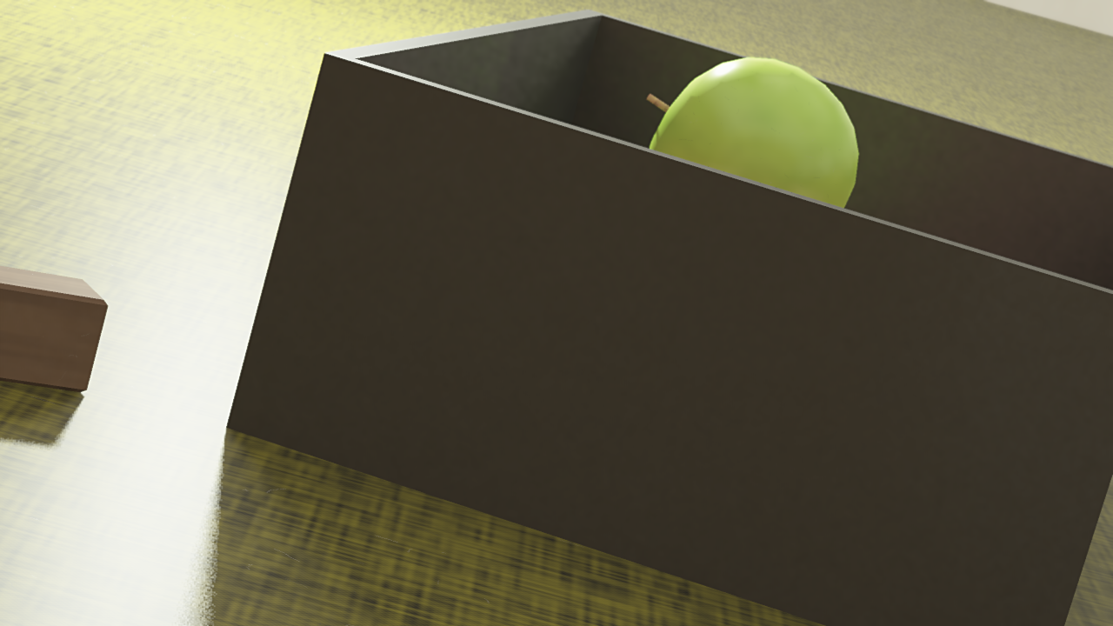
**Question:** Could you estimate how far the spot at pixel (331, 10) is from the camera?
**Answer:** The spot at pixel (331, 10) is at a depth of 82.6 inches.

**Question:** Estimate, in the real 3D scene, the distance from the spot at pixel (331, 10) to the spot at pixel (597, 125).
**Answer:** The distance from the spot at pixel (331, 10) to the spot at pixel (597, 125) is 32.6 inches.

**Question:** Is distance camera to the spot at pixel (109, 95) smaller than 99 inches?
**Answer:** Yes.

**Question:** For this image, determine the depth of the spot at pixel (500, 82).
**Answer:** The estimated depth of the spot at pixel (500, 82) from the camera is 45.0 inches.

**Question:** How far off is the spot at pixel (14, 265) from whoever took this picture?
**Answer:** The spot at pixel (14, 265) has a depth from the camera of 42.9 inches.

**Question:** Report the depth value at the spot at pixel (359, 86).
**Answer:** The spot at pixel (359, 86) is at a depth of 36.6 inches.

